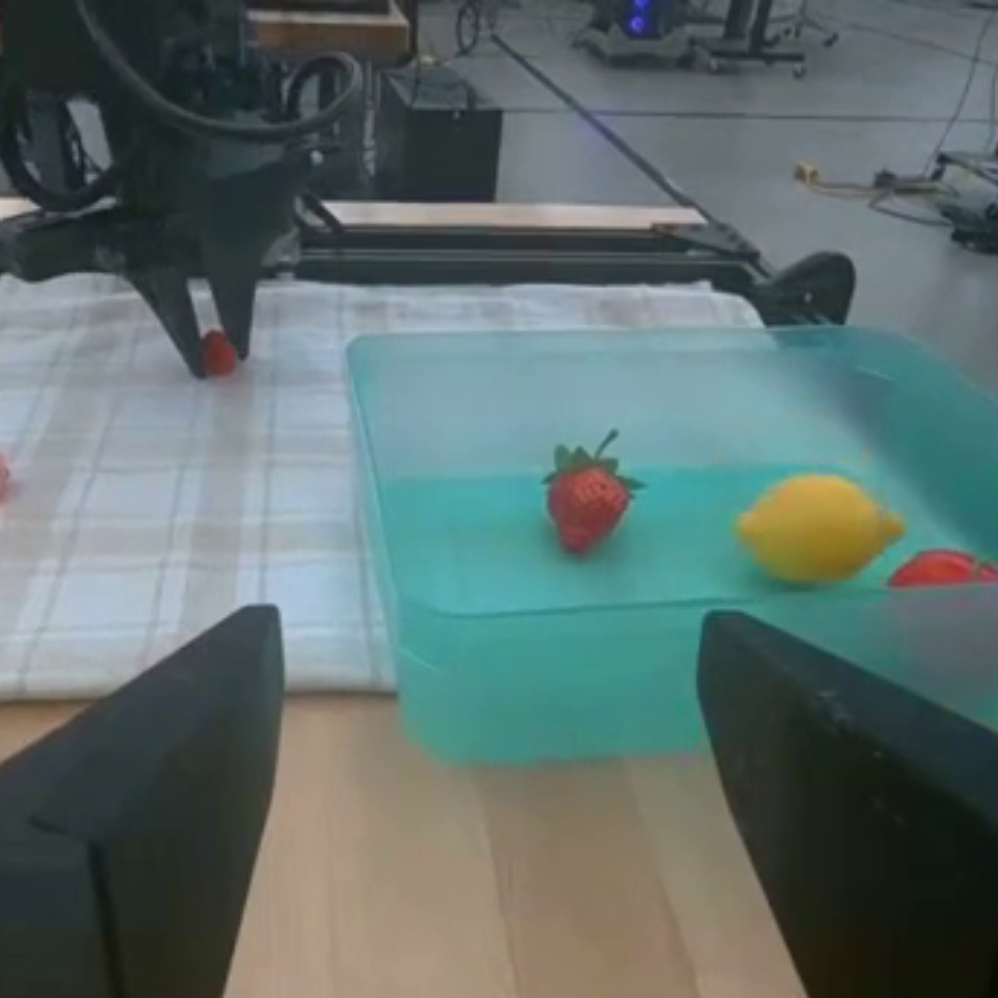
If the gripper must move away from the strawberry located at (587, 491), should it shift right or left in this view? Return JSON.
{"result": "left"}
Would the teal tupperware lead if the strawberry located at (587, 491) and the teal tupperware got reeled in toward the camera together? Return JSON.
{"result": "yes"}
